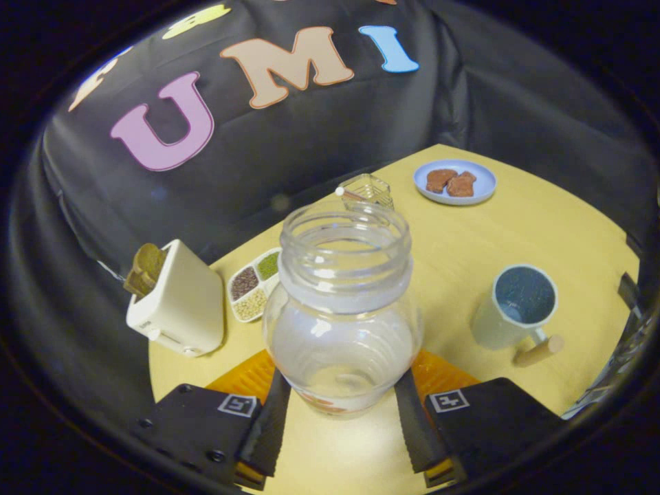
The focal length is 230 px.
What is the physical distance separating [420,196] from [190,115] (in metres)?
0.641

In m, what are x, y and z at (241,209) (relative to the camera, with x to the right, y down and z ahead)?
(-0.268, -0.134, 0.639)

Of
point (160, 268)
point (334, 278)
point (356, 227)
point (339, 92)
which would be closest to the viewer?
point (334, 278)

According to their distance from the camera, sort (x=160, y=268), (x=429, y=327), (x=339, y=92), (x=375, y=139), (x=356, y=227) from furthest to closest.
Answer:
1. (x=375, y=139)
2. (x=339, y=92)
3. (x=160, y=268)
4. (x=429, y=327)
5. (x=356, y=227)

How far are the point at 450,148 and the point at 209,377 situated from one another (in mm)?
962

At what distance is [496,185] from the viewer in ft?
1.238

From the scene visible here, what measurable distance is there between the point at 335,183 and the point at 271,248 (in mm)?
352

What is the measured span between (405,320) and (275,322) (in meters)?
0.054

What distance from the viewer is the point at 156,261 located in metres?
0.311

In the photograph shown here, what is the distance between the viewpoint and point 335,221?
0.092m

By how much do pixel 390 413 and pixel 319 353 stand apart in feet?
0.717

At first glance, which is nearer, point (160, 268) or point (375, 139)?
point (160, 268)

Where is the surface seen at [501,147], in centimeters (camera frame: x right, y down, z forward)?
(77.7, -54.9, 71.1)

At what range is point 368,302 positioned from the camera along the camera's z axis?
70 mm

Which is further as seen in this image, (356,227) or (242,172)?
(242,172)

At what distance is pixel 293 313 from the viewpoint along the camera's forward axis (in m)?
0.083

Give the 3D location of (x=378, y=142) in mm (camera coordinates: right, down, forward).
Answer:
(153, -399, 657)

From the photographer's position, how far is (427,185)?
0.464 metres

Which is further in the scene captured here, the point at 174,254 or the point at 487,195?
the point at 487,195

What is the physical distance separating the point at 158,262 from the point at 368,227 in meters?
0.395

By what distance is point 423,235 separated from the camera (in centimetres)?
38.2

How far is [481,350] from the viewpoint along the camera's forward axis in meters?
0.205

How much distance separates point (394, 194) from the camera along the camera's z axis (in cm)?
50.4
